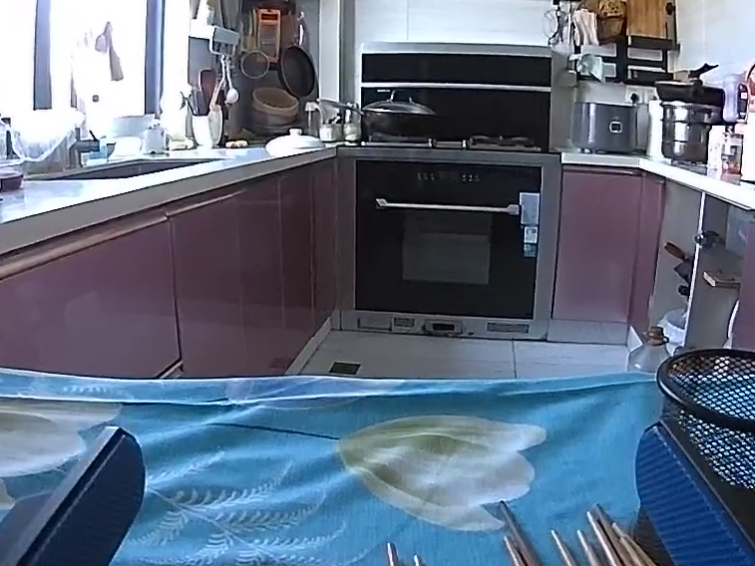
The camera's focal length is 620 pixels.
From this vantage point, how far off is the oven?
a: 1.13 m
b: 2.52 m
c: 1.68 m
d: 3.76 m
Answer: b
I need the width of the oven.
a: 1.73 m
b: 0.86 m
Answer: b
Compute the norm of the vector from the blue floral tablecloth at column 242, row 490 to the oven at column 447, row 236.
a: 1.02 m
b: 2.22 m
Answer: b
